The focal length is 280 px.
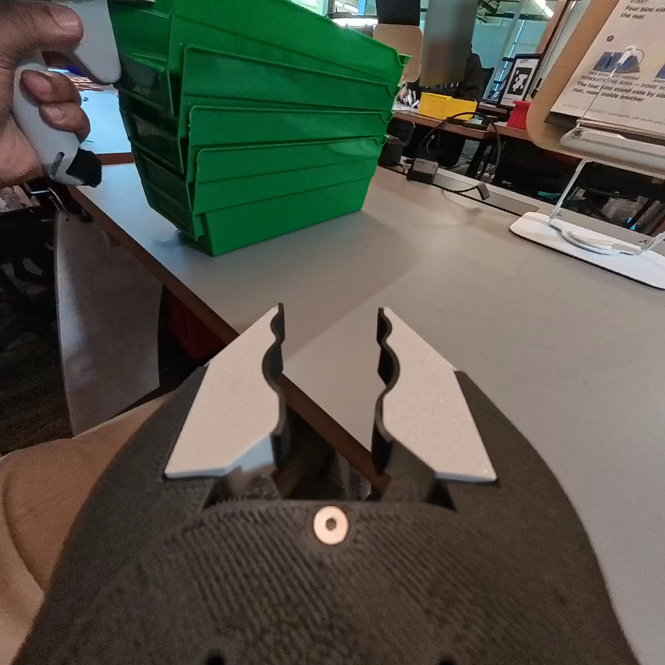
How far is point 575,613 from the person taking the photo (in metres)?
0.043

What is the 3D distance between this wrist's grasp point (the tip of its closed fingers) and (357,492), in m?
0.130

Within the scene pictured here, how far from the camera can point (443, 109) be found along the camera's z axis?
1622mm

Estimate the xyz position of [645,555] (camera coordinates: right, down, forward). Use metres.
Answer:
(0.165, 0.118, 0.147)

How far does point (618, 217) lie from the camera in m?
3.263

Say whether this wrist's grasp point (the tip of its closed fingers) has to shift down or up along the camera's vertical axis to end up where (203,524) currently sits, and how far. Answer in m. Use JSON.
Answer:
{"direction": "down", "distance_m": 0.049}

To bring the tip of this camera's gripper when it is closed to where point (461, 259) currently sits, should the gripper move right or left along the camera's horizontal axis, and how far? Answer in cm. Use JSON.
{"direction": "right", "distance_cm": 17.2}

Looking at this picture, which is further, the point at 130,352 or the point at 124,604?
the point at 130,352

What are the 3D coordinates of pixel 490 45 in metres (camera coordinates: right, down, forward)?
(2.699, -4.881, 4.752)

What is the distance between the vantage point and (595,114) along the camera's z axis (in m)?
0.350

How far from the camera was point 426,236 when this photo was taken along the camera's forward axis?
412 millimetres

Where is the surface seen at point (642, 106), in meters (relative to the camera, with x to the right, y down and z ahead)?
(0.365, -0.265, 0.328)

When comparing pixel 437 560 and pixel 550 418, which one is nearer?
pixel 437 560

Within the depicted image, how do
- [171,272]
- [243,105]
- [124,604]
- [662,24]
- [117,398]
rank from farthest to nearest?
[117,398] → [662,24] → [171,272] → [243,105] → [124,604]

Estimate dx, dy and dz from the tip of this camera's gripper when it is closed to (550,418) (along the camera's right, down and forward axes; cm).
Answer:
(15.9, 7.7, 5.1)

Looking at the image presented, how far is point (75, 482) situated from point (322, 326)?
225mm

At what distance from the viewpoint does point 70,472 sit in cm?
21.9

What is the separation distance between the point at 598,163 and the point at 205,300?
80.62 inches

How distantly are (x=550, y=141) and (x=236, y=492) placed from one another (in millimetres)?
546

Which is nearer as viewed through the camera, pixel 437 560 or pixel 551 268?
pixel 437 560

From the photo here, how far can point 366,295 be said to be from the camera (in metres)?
0.284

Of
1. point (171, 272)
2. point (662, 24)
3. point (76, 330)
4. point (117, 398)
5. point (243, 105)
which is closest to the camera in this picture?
point (243, 105)

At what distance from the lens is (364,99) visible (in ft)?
1.027

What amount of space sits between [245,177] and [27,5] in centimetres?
15.1

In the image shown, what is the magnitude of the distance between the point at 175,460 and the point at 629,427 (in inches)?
11.66

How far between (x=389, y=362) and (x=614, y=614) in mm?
72

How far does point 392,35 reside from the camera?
5.242ft
